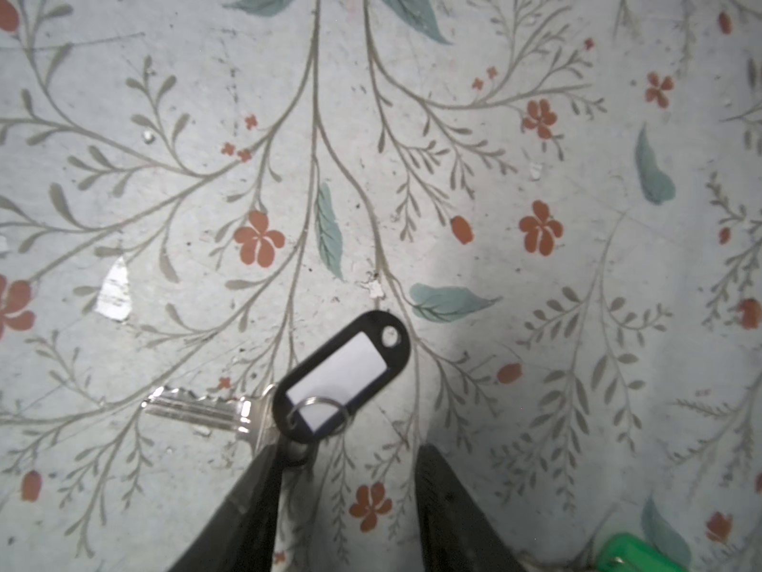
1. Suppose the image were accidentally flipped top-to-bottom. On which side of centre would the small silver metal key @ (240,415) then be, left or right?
left
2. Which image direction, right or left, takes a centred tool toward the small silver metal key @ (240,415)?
left
